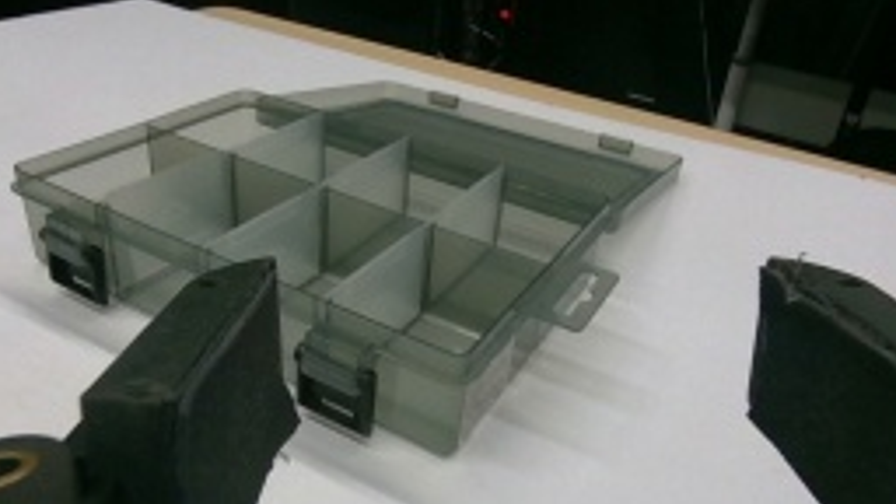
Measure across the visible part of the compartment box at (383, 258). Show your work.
Actual size ≈ 22.0 cm
Edge pixels: (17, 165), (594, 312)
Size in pixels = sqrt((594 - 17)^2 + (312 - 165)^2) = 595 px
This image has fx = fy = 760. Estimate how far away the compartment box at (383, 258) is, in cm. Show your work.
Depth = focal length * actual size / size in pixels = 760 * 22.0 / 595 = 28.1 cm
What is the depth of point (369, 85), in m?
0.48
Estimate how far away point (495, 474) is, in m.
0.23
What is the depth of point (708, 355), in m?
0.29
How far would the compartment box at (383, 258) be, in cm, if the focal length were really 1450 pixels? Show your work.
Depth = focal length * actual size / size in pixels = 1450 * 22.0 / 595 = 53.6 cm
